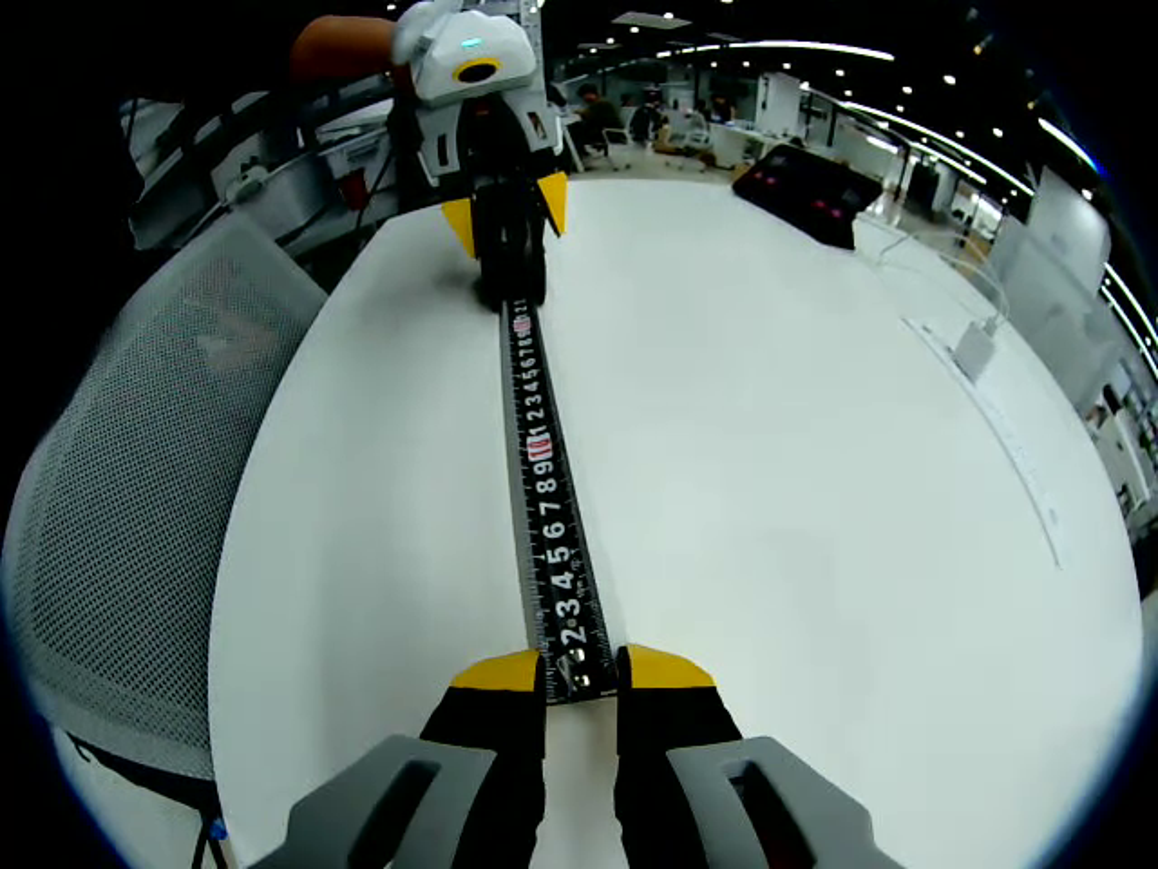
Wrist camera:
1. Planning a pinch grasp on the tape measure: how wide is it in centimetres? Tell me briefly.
Maybe 2.6 centimetres.
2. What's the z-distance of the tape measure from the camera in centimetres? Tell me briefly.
12.6 centimetres from the camera.
